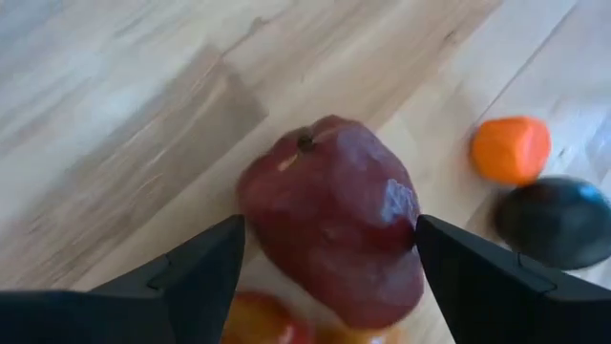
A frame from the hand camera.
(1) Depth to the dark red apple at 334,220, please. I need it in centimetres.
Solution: The dark red apple at 334,220 sits about 10.0 cm away.
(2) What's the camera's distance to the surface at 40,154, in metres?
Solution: Roughly 0.113 m from the viewpoint.
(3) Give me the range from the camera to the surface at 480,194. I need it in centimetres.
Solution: Close to 20.4 cm.
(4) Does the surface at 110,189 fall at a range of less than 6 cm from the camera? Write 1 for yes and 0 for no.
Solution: 0
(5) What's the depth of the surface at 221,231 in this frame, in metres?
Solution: 0.089 m, roughly.
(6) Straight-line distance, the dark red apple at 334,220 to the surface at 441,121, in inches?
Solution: roughly 4.9 in
